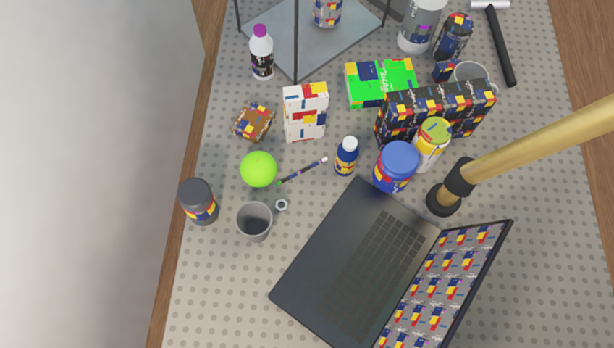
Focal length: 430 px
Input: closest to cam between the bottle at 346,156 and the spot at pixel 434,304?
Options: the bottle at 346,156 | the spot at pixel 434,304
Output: the spot at pixel 434,304
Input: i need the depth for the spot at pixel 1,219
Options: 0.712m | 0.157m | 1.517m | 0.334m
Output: 0.712m
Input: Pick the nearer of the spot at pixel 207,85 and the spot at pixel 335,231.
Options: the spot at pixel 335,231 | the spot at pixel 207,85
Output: the spot at pixel 335,231
